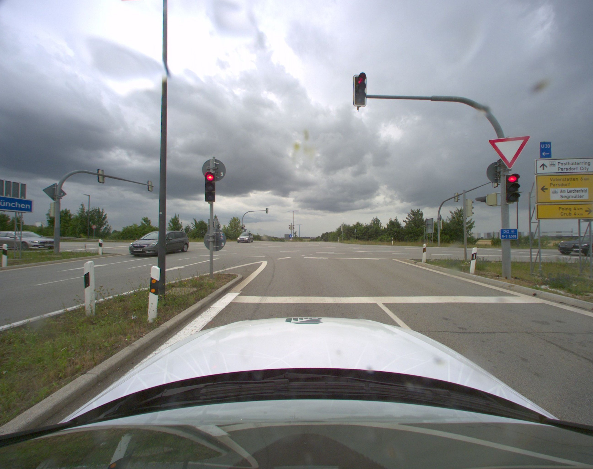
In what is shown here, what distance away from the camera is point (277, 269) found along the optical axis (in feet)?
30.7

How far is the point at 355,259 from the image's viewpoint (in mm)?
13180

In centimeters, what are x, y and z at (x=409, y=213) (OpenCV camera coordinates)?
(2082, -374, 4257)

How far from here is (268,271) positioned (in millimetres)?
8957

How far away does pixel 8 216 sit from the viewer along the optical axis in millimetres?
41065

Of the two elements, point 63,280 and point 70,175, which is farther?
point 70,175

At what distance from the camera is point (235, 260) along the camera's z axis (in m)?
12.3

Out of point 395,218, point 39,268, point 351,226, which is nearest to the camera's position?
point 39,268

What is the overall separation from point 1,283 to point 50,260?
5625 mm

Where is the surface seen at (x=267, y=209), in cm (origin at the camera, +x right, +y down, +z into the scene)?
(-663, -467, 4474)

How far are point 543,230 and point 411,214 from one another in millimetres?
38528

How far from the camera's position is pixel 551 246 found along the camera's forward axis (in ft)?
87.7

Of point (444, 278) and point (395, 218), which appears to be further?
point (395, 218)

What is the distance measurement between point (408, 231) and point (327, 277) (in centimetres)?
3856

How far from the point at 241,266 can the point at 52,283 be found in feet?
19.8

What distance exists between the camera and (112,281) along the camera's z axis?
7.32 metres

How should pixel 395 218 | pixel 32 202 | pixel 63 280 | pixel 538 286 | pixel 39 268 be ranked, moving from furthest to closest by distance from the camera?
pixel 395 218 > pixel 32 202 > pixel 39 268 > pixel 63 280 > pixel 538 286

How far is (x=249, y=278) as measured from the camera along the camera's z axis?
743 centimetres

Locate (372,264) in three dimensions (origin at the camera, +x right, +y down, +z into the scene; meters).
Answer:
(3.59, 1.53, 11.11)

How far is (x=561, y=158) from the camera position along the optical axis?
27.8 feet

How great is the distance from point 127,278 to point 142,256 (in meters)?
7.83

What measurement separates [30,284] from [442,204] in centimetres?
3383

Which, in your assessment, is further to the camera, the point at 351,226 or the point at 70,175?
the point at 351,226
